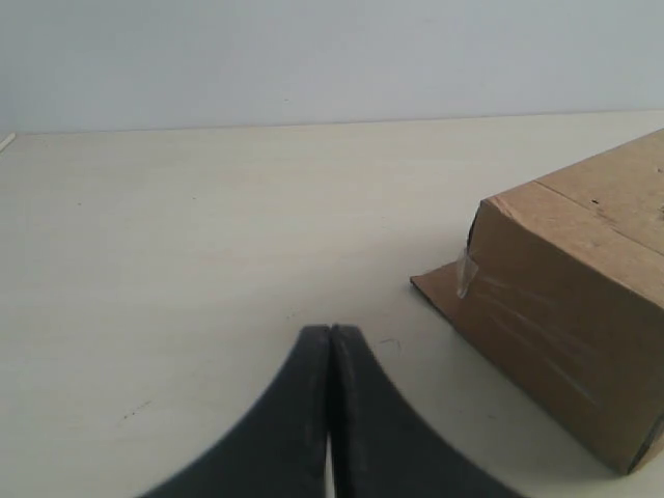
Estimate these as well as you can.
> camera to pixel (280, 205) distance pls
(Unit: centimeters) Leave out the unit.
51.2
> camera to pixel (489, 392) distance pls
(Unit: centimeters) Leave out the unit.
32.2
> camera to pixel (424, 322) distance pls
(Unit: centimeters) Leave out the unit.
37.3
> camera to pixel (247, 84) distance pls
(Unit: centimeters) Leave out the unit.
64.5
> camera to pixel (380, 417) distance pls
(Unit: centimeters) Leave out the unit.
7.8
